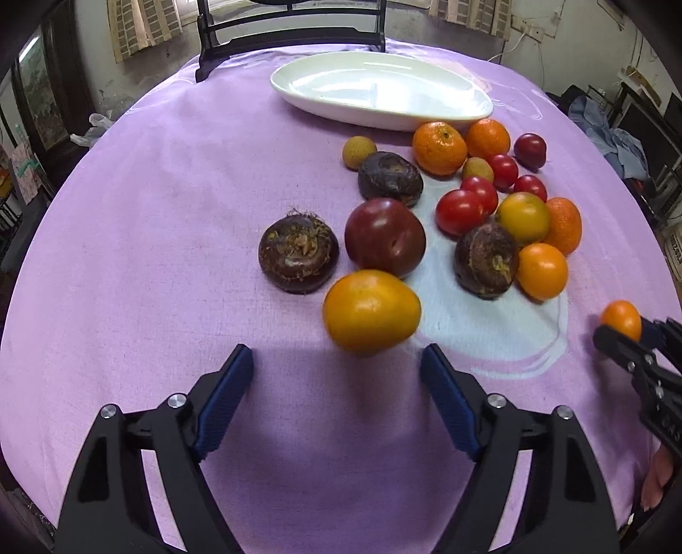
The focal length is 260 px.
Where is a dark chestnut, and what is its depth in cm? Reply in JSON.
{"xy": [486, 255], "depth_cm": 12.3}
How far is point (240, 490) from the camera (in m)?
0.087
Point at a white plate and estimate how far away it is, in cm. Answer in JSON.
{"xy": [370, 89], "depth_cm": 25.5}
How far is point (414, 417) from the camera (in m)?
0.105
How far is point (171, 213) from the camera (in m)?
0.163
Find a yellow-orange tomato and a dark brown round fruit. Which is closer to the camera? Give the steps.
Yellow-orange tomato: pixel (370, 310), depth ~ 9.7 cm
Dark brown round fruit: pixel (297, 249), depth ~ 12.4 cm
Comparison: 9.7 < 12.4
Answer: yellow-orange tomato
